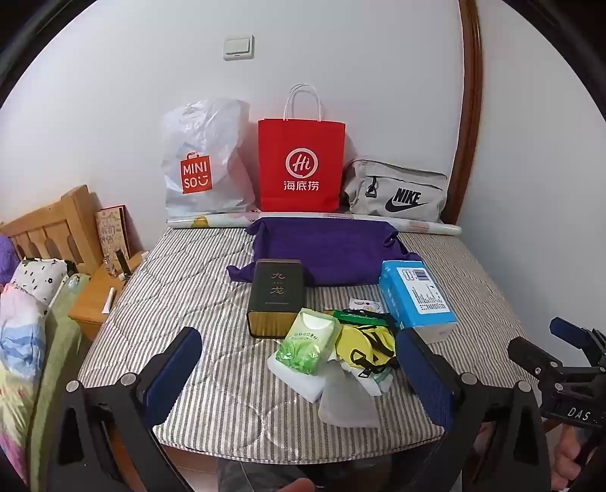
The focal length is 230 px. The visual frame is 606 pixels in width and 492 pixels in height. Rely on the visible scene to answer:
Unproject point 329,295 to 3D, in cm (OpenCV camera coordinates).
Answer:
(5.4, 6.0, 41.8)

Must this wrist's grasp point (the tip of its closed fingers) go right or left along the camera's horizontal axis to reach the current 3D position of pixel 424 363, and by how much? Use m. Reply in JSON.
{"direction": "right", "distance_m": 0.049}

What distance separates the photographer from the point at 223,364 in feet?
0.966

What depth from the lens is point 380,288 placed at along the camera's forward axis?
43.0cm

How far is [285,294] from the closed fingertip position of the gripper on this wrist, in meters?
0.198

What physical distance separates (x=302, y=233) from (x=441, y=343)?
0.399 meters

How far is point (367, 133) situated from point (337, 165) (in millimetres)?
196

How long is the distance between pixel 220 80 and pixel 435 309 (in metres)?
0.783

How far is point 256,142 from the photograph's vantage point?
1.914ft

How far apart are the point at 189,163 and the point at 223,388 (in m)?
0.511

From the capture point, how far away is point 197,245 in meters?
0.527

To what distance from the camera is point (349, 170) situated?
653 millimetres

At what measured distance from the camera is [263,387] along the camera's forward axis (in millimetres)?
273

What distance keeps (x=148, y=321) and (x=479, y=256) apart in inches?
38.45

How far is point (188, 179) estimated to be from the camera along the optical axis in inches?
20.44

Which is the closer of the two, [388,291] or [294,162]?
[388,291]

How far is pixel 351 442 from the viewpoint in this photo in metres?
0.213

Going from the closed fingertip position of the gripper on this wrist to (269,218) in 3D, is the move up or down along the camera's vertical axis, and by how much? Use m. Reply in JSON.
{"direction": "up", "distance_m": 0.143}

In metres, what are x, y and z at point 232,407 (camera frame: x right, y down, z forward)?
(-0.085, 0.183, 0.246)

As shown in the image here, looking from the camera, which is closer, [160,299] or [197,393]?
[197,393]

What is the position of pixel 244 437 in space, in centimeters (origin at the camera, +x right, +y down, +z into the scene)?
(-6.5, 20.9, 21.5)

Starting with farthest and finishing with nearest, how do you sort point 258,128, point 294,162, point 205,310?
point 294,162
point 258,128
point 205,310

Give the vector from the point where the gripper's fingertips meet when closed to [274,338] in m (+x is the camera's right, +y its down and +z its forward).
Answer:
(-0.037, 0.078, 0.206)

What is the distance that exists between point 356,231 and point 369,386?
40.3cm

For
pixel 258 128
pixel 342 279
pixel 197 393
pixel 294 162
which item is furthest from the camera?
pixel 294 162

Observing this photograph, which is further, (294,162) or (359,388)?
(294,162)

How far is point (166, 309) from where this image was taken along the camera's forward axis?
366mm
